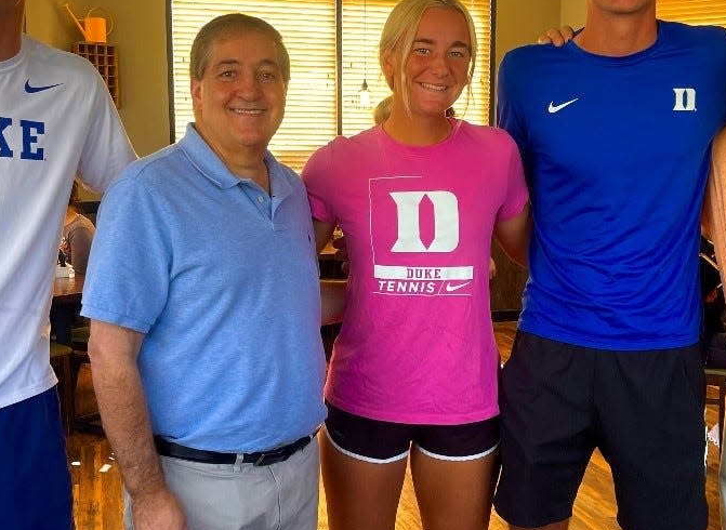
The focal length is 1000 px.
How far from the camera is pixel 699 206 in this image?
2138mm

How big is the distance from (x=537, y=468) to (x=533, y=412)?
0.12 metres

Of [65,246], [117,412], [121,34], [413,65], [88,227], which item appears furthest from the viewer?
[121,34]

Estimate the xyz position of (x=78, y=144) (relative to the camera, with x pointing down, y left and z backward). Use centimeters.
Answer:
(-24, 56, -200)

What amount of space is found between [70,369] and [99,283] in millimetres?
3859

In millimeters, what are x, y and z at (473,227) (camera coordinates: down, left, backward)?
(-75, -225, -2033)

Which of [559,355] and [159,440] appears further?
[559,355]

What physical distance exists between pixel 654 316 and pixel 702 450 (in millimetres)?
332

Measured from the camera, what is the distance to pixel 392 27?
82.3 inches

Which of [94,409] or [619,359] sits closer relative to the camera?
[619,359]

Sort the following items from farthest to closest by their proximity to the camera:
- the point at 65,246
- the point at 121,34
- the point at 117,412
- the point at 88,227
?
the point at 121,34, the point at 65,246, the point at 88,227, the point at 117,412

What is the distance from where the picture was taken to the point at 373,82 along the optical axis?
9110 millimetres

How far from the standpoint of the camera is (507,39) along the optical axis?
9.39 metres

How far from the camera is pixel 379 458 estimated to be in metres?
2.07

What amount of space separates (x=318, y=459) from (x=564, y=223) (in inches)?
28.9

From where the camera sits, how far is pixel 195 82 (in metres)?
1.84

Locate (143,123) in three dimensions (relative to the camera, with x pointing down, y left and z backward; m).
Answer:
(-1.18, 1.84, -8.49)

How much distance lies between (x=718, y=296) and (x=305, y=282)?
357 centimetres

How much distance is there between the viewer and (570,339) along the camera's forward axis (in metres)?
2.14

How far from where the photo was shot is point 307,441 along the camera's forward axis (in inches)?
74.5

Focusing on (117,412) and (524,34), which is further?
(524,34)

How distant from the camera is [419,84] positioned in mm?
2031

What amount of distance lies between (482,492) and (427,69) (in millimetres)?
896
